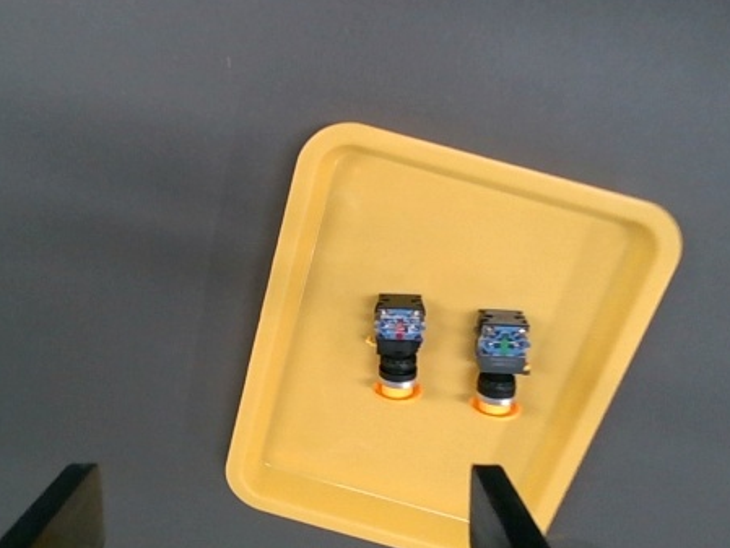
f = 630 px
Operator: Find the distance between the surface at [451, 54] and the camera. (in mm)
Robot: Approx. 421 millimeters
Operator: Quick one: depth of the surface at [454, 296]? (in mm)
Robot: Approx. 482 millimeters
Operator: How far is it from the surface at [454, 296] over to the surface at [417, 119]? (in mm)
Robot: Approx. 135 millimeters
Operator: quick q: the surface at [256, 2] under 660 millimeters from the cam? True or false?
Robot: True
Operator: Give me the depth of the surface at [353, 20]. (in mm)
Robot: Approx. 415 millimeters
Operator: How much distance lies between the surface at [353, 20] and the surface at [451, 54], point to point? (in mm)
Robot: Approx. 69 millimeters
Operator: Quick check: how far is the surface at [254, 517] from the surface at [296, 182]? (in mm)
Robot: Approx. 323 millimeters
